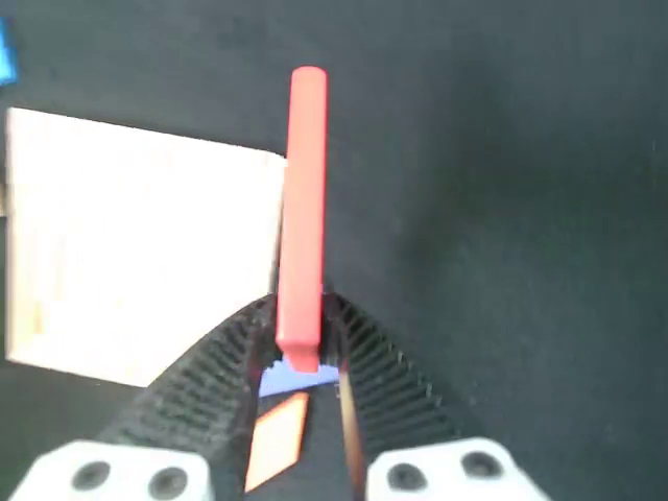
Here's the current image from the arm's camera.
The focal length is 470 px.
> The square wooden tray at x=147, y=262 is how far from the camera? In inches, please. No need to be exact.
Looking through the camera, the square wooden tray at x=147, y=262 is about 9 in away.
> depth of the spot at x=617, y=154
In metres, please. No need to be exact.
In this image, the depth of the spot at x=617, y=154 is roughly 0.20 m.
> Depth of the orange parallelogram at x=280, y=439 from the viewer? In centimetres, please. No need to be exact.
The camera is separated from the orange parallelogram at x=280, y=439 by 23 cm.
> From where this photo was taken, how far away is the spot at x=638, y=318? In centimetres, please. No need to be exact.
The spot at x=638, y=318 sits 21 cm from the camera.
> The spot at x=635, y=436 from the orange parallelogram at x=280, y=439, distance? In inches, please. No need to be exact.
A string stretched from the spot at x=635, y=436 to the orange parallelogram at x=280, y=439 would measure 7 in.
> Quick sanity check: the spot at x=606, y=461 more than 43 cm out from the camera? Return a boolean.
false
